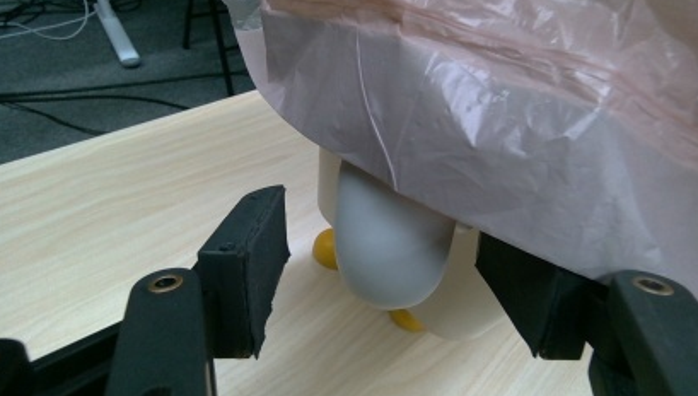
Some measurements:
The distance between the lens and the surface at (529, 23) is 6 cm.
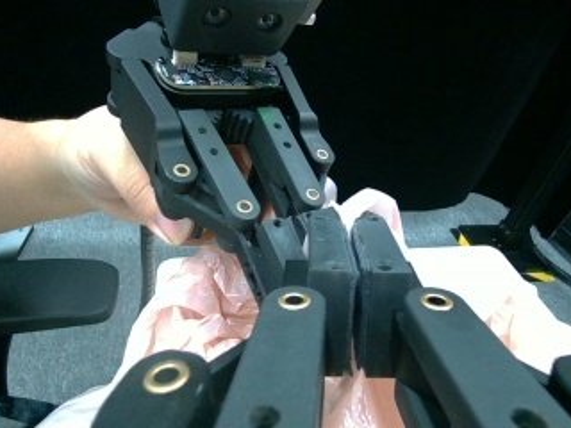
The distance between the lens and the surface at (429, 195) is 163 cm.
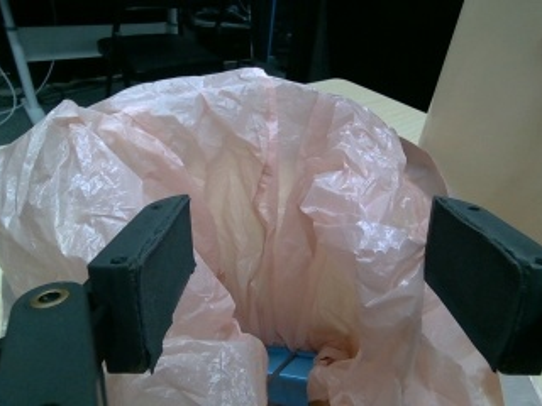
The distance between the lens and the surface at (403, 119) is 65 cm.
